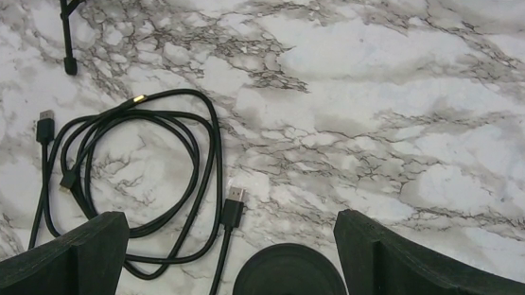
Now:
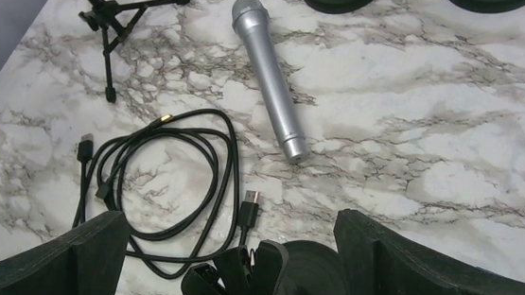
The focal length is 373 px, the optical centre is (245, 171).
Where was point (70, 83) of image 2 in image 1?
[23, 46]
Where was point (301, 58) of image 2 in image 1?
[293, 35]
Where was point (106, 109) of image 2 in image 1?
[68, 81]
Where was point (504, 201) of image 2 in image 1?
[498, 210]
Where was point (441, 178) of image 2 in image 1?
[436, 182]
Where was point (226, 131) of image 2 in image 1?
[208, 117]
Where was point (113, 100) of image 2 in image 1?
[73, 73]
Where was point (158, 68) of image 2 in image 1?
[128, 35]
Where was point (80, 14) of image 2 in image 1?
out of view
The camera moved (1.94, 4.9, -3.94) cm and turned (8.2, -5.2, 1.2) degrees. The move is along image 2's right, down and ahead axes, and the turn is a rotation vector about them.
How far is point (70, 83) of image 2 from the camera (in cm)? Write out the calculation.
Match in image 1: (23, 46)
Lens distortion: small
With the camera's turn undone = (23, 46) rotated by (-8.2, 5.2, -1.2) degrees = (71, 111)
Parallax in y = 111 − 83 = 28 px
Pixels from centre = 111 − 171 = -60 px
Depth = (focal length × move down − pixels from centre × move ahead) / parallax = (373 × 4.9 − (-60) × (-3.94)) / 28 = (1827.7 − 236.4) / 28 = 1591.3 / 28 = 56.8 cm
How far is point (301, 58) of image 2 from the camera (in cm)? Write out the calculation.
Match in image 1: (293, 35)
Lens distortion: small
With the camera's turn undone = (293, 35) rotated by (-8.2, 5.2, -1.2) degrees = (323, 90)
Parallax in y = 90 − 58 = 32 px
Pixels from centre = 90 − 171 = -81 px
Depth = (focal length × move down − pixels from centre × move ahead) / parallax = (373 × 4.9 − (-81) × (-3.94)) / 32 = (1827.7 − 319.14) / 32 = 1508.56 / 32 = 47.1 cm
